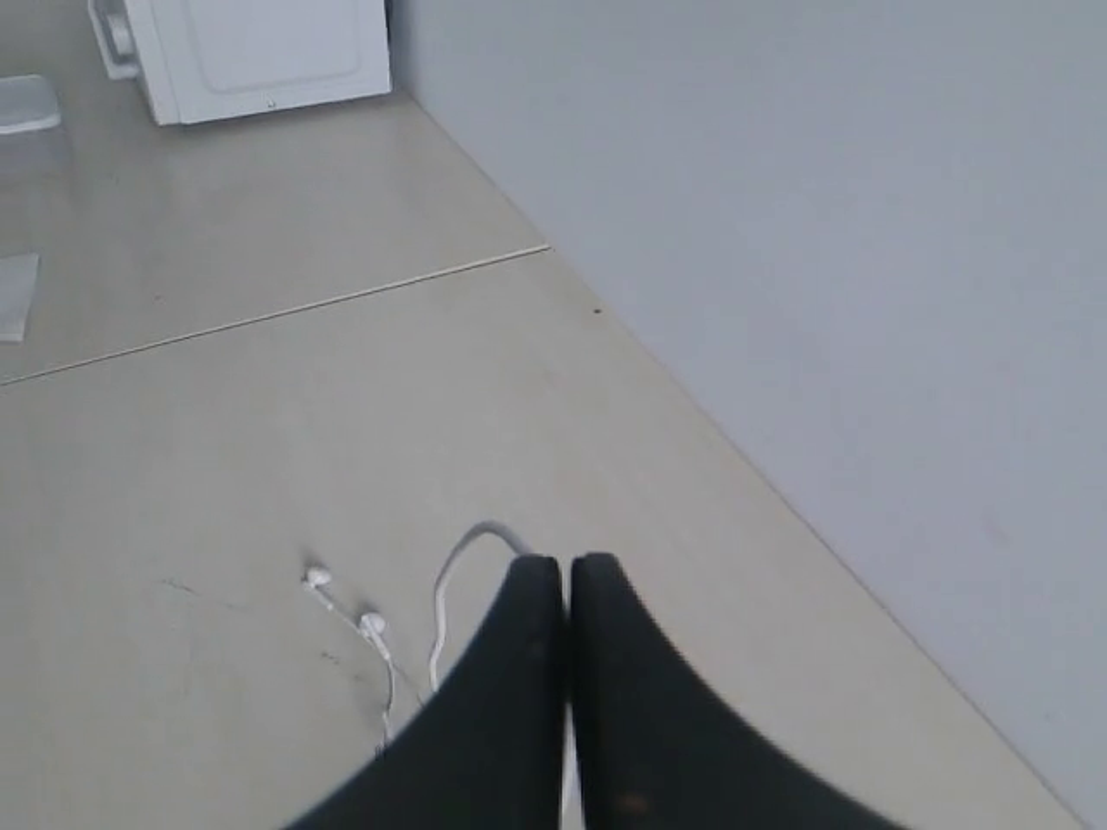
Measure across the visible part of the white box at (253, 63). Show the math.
Actual size: about 29.9 cm
Edges: (137, 63), (390, 63)
Size in the image = 390 - 137 = 253 px
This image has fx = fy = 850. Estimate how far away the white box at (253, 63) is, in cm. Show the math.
Depth = focal length * actual size / size in the image = 850 * 29.9 / 253 = 100.5 cm
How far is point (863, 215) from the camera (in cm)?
51.0
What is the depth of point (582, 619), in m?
0.098
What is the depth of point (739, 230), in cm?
62.0
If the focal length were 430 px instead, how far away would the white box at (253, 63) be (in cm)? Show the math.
Depth = focal length * actual size / size in the image = 430 * 29.9 / 253 = 50.8 cm
